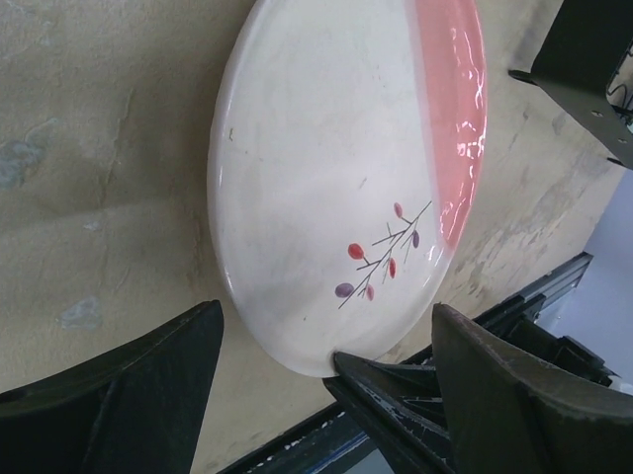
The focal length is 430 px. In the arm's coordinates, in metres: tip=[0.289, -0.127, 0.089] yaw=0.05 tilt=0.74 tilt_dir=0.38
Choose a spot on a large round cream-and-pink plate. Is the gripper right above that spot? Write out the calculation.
Large round cream-and-pink plate: pixel (337, 168)
Going straight down, the gripper lands at: (263, 255)
Error right in the picture ≈ 0.050 m
Error up in the picture ≈ 0.018 m
Picture right, in the arm's axes = (cos(yaw), sin(yaw)) = (cos(0.05), sin(0.05)) = (0.999, 0.050)
Picture up, in the arm's axes = (-sin(yaw), cos(yaw)) = (-0.050, 0.999)
Move = error right × picture right + error up × picture up = 0.050 × (0.999, 0.050) + 0.018 × (-0.050, 0.999) = (0.049, 0.020) m
Goal = tip + move = (0.289, -0.127) + (0.049, 0.020) = (0.338, -0.107) m
Distance to move = √(0.049² + 0.020²) = 0.053 m
Lined up (within 0.02 m)? 0.053 ≥ 0.02, so no
